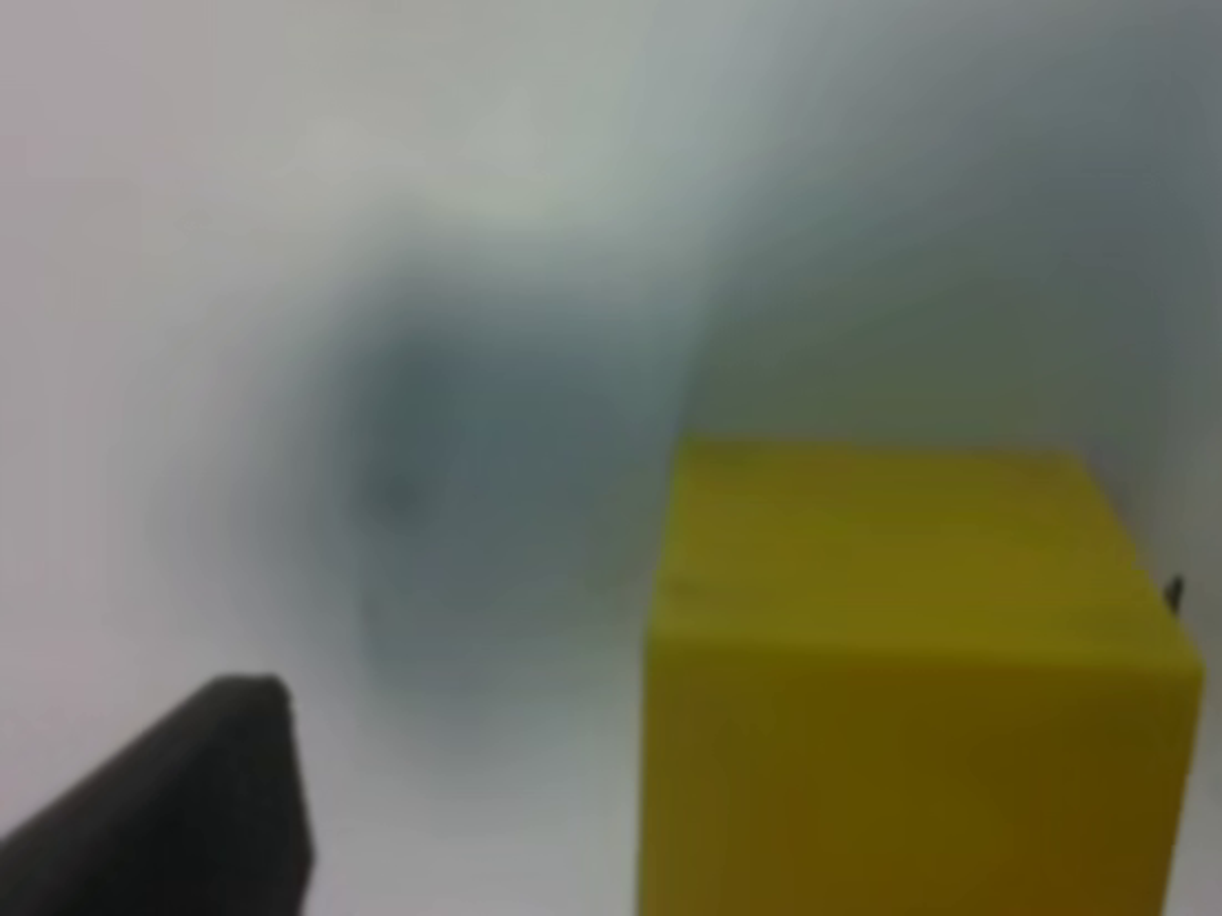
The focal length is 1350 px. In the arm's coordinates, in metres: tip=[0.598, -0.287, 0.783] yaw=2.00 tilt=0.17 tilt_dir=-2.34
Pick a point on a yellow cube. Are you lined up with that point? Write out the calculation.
Yellow cube: at (923, 682)
Going straight down, the gripper lands at: (742, 721)
Offset right in the picture ≈ 0.014 m
Offset up in the picture ≈ 0.013 m
Picture right, in the arm's axes = (cos(yaw), sin(yaw)) = (cos(2.00), sin(2.00)) = (-0.416, 0.909)
Picture up, in the arm's axes = (-sin(yaw), cos(yaw)) = (-0.909, -0.416)
Move = offset right × picture right + offset up × picture up = 0.014 × (-0.416, 0.909) + 0.013 × (-0.909, -0.416) = (-0.018, 0.007) m
Target = tip + move = (0.598, -0.287) + (-0.018, 0.007) = (0.580, -0.280) m
Distance to move = √((-0.018)² + 0.007²) = 0.019 m
Lined up (within 0.02 m)? 0.019 < 0.02, so yes
